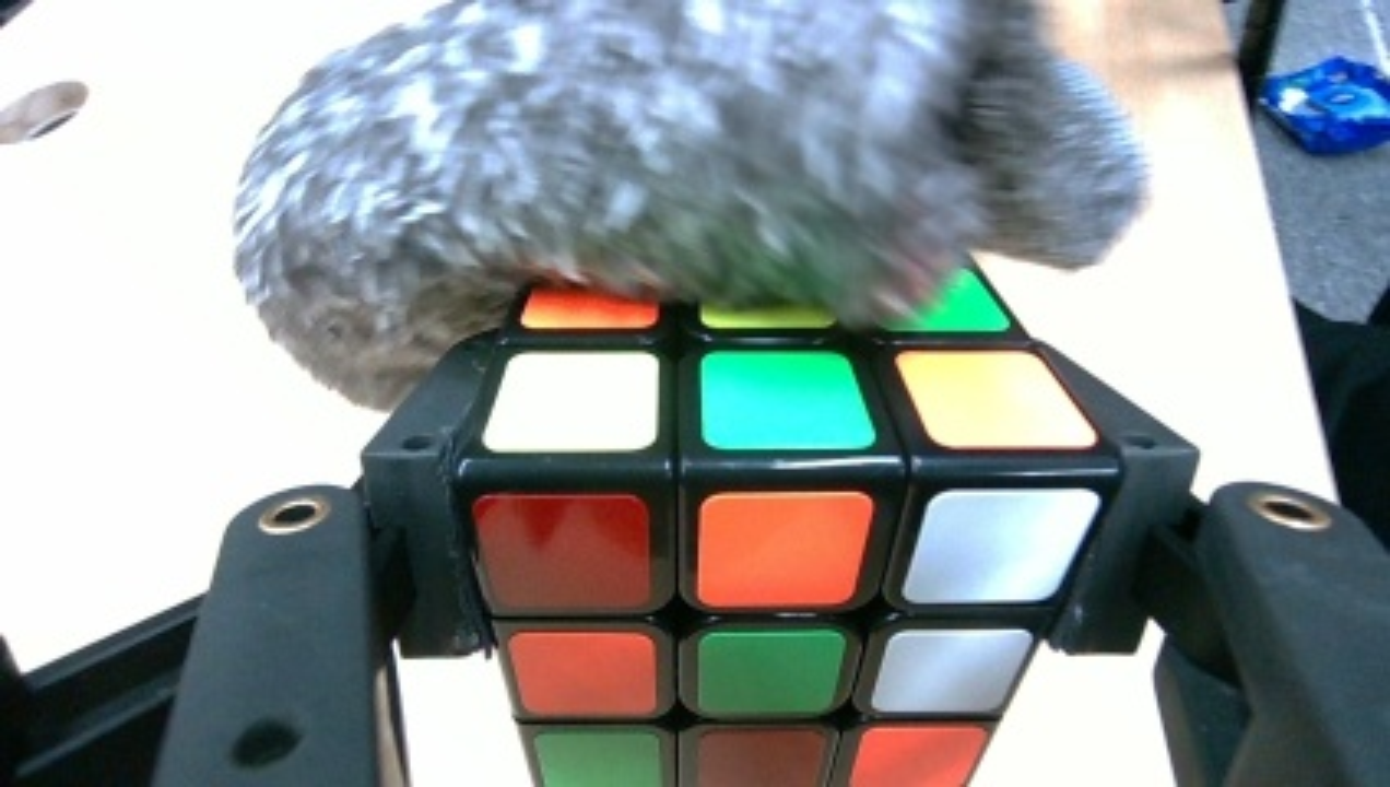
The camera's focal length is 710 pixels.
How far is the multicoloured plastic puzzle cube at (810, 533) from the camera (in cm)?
7.3
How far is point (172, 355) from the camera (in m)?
0.244
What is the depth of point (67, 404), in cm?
23.8
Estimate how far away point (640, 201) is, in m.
0.088
